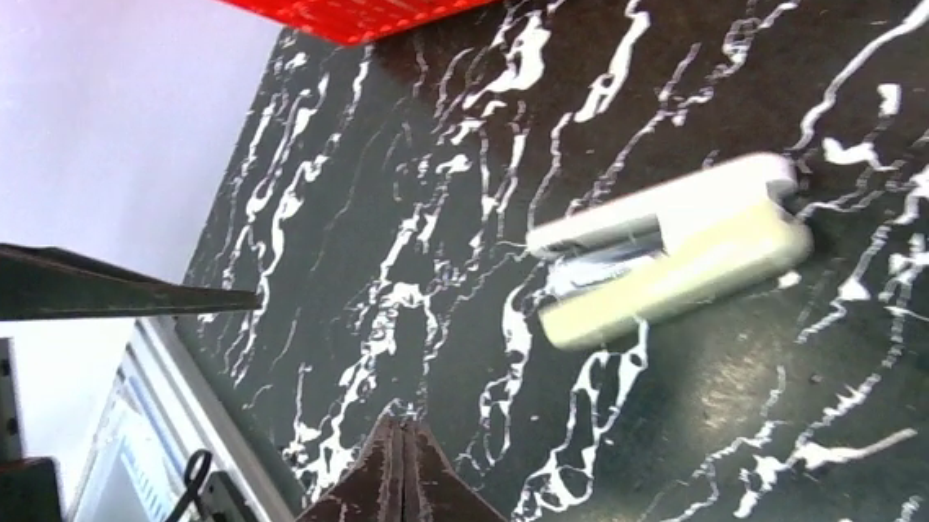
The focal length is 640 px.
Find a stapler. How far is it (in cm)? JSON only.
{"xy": [658, 252], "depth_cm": 25.4}
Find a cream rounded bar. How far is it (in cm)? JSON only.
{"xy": [750, 247], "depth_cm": 22.5}
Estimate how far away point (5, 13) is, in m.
0.414
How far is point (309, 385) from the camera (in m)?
0.429
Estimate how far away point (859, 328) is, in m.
0.221
